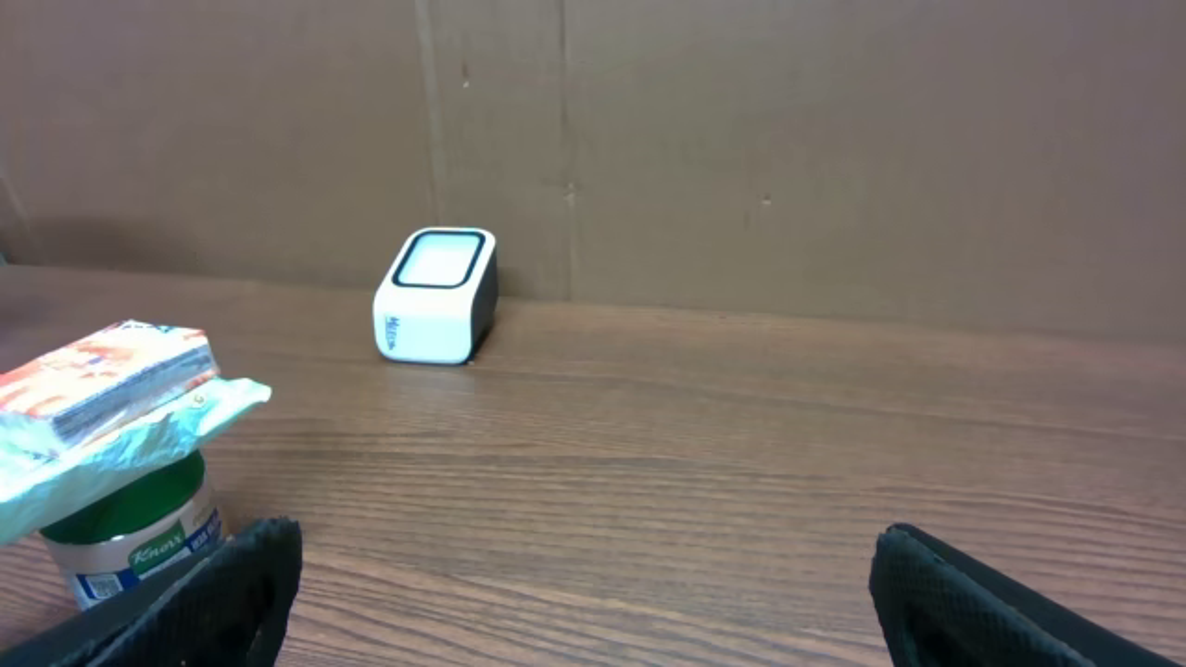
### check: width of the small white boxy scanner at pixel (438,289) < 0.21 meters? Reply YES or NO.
YES

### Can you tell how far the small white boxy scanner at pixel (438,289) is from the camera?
20.5 inches, roughly.

